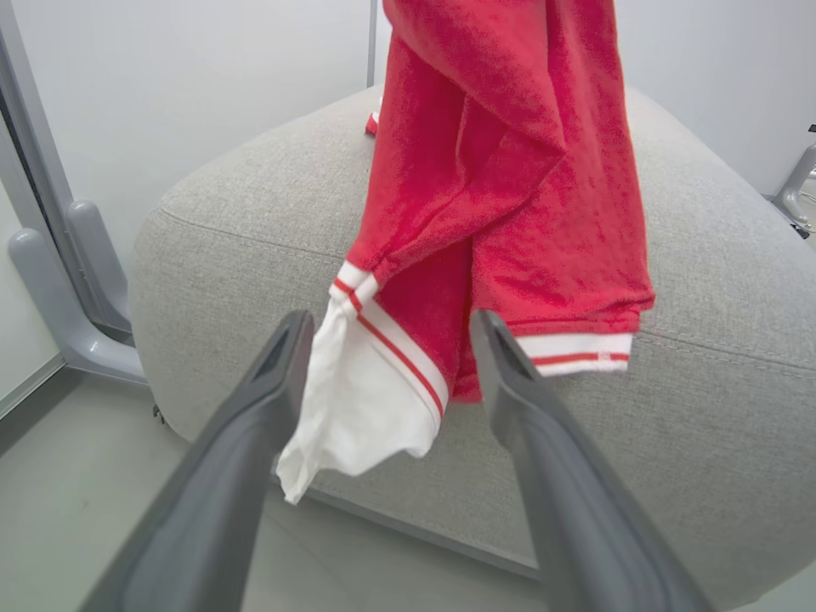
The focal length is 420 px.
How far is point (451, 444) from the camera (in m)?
0.268
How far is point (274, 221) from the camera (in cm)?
28.2
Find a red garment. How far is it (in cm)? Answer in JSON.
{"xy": [501, 226], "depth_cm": 16.8}
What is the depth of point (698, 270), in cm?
24.2
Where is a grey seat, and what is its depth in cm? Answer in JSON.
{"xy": [743, 423], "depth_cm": 21.1}
